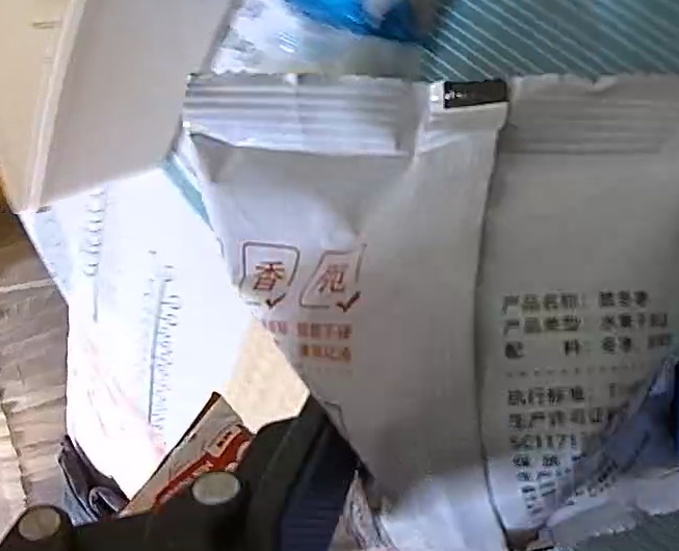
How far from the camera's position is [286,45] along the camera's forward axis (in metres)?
0.252

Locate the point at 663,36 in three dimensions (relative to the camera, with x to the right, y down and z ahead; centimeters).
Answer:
(8.7, -6.6, 15.0)

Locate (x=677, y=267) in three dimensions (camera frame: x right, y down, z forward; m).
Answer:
(0.049, 0.000, 0.085)

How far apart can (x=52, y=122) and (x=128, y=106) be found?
0.127 feet

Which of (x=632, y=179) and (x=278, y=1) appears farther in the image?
(x=278, y=1)

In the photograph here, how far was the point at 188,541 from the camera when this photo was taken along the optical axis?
7.6 cm

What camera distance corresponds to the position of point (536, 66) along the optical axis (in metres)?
0.180

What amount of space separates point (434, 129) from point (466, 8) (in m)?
0.118

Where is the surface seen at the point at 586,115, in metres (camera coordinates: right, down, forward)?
(0.037, -0.024, 0.088)

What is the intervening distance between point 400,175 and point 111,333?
40.7 cm

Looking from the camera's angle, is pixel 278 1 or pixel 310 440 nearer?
pixel 310 440

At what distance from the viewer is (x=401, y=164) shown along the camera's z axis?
0.096 meters

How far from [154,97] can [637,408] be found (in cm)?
24.6

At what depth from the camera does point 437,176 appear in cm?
9.3

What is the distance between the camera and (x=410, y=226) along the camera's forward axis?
0.093 m

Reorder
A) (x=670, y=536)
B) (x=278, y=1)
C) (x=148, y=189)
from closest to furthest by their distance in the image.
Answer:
(x=670, y=536), (x=278, y=1), (x=148, y=189)

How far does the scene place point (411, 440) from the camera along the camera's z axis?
9.5cm

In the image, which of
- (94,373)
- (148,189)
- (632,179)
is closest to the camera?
(632,179)

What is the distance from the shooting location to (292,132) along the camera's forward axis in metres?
0.101

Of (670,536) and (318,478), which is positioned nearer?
(318,478)

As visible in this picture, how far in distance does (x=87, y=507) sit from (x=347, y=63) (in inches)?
38.62

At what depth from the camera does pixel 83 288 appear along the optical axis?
476 mm
